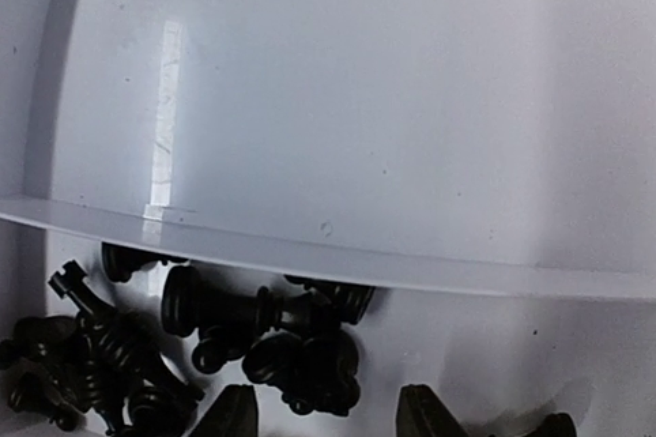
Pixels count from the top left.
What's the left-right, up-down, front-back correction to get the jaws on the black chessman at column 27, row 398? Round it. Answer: 10 cm left, 3 cm down, 1 cm forward
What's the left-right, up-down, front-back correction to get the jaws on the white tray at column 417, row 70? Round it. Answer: 2 cm right, 6 cm up, 6 cm forward
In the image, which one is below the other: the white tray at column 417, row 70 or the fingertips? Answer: the fingertips
